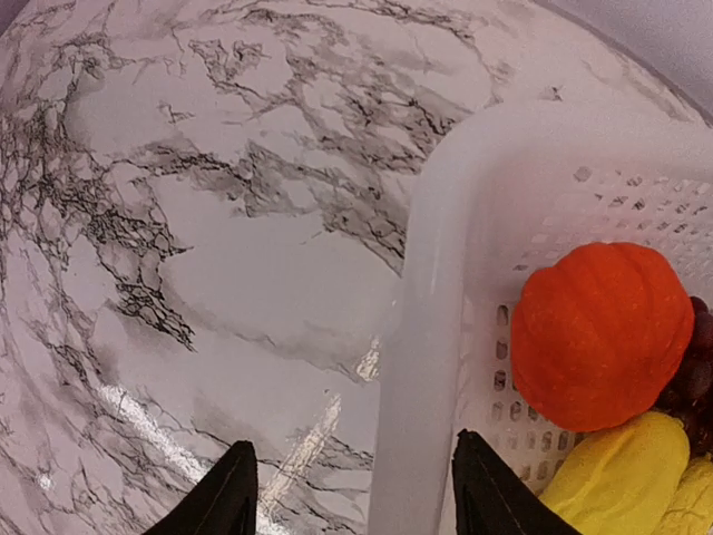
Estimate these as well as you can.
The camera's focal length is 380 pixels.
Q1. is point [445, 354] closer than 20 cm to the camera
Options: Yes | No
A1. Yes

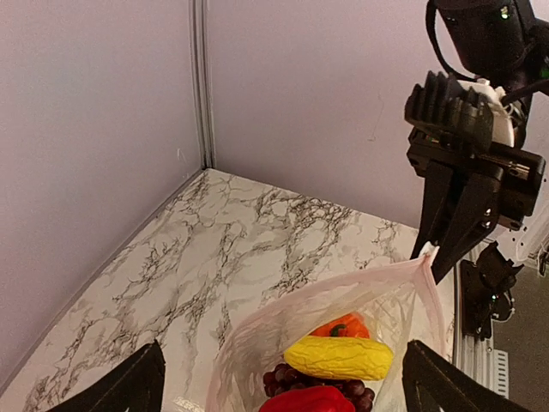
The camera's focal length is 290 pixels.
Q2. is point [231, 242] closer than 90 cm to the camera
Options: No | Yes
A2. Yes

